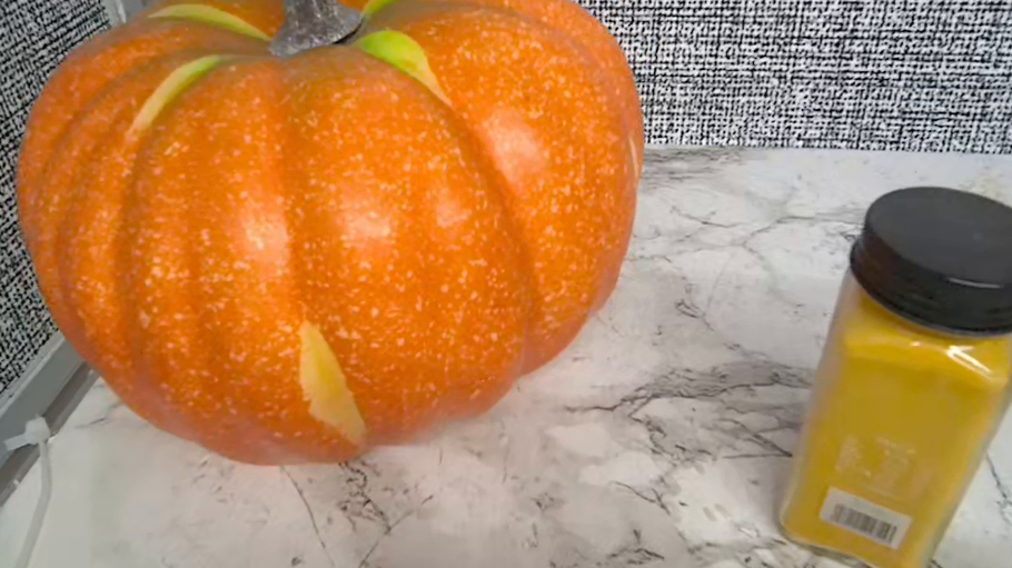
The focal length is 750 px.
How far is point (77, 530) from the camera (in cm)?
25.3
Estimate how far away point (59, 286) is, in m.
0.223
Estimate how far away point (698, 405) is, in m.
0.285
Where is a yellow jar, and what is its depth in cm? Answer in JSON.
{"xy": [946, 263], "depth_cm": 17.9}
